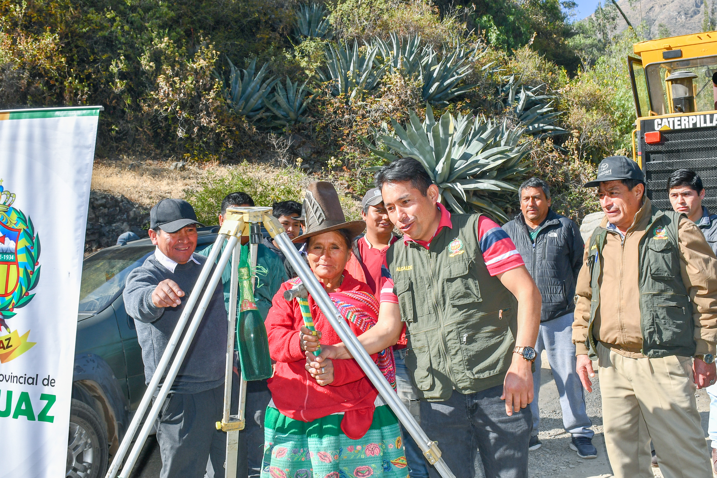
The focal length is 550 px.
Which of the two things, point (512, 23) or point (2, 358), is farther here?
point (512, 23)

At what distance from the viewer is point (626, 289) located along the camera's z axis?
2.92m

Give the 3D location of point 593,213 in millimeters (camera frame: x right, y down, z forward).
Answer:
(4133, -444, 9750)

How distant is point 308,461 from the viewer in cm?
238

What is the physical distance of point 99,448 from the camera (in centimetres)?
346

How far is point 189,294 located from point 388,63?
10.00 metres

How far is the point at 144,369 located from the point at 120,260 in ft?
3.78

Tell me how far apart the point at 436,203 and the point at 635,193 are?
1.14 m

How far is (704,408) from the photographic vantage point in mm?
4562

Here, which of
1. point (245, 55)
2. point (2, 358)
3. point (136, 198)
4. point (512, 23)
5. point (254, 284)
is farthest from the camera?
point (512, 23)

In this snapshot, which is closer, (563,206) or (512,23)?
(563,206)

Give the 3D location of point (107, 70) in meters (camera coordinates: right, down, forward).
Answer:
(-5.43, -3.65, 12.01)

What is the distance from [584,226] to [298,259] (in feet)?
27.2

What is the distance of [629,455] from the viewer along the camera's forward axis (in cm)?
303

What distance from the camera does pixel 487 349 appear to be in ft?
7.89

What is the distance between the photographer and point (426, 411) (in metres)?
2.55

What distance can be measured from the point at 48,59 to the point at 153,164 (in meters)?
2.81

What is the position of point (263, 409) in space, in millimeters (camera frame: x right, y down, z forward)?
(-540, 972, 3164)

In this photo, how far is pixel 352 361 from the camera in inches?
94.4

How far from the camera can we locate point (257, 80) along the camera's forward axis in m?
12.2

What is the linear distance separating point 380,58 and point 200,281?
38.2ft

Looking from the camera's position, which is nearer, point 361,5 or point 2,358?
point 2,358

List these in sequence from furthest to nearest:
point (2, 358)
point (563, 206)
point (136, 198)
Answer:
point (563, 206), point (136, 198), point (2, 358)
